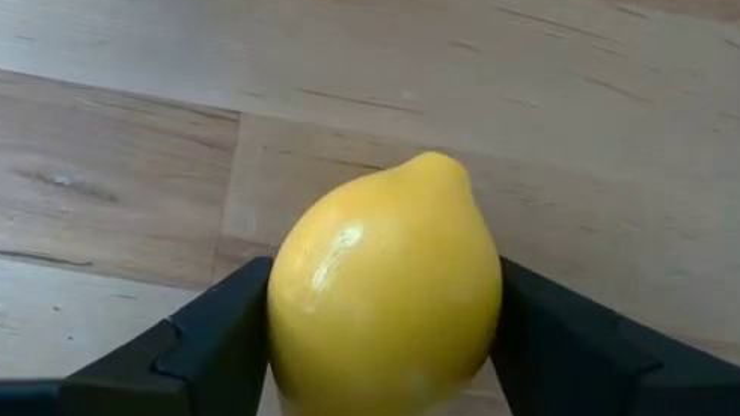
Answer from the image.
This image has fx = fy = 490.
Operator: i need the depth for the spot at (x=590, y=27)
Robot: about 129 mm
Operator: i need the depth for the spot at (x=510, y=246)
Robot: about 126 mm
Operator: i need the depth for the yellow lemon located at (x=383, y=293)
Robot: about 82 mm
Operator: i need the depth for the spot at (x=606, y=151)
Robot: about 130 mm
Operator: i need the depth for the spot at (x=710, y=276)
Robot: about 134 mm
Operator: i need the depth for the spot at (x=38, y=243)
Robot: about 111 mm
